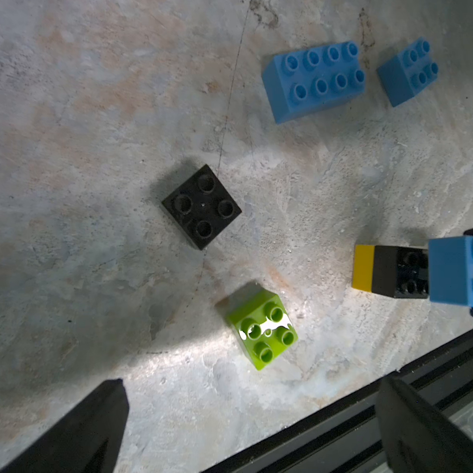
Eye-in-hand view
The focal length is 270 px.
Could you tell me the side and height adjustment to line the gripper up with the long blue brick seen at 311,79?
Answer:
Right 39 millimeters; up 97 millimeters
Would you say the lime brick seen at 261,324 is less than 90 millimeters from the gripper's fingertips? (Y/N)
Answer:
Y
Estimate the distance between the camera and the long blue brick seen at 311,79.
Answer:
167 millimeters
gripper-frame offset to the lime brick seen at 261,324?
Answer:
Right 6 millimeters; down 23 millimeters; forward 56 millimeters
